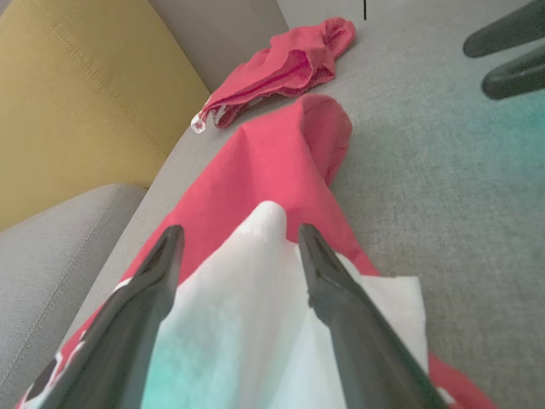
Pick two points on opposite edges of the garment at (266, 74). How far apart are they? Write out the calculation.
Real size ≈ 17.0 cm
Edges: (208, 100), (354, 36)
Size in the image = √((354 − 208)² + (100 − 36)²) = 159 px
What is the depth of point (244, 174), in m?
0.133
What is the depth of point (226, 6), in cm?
61.2
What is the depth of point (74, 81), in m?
0.486
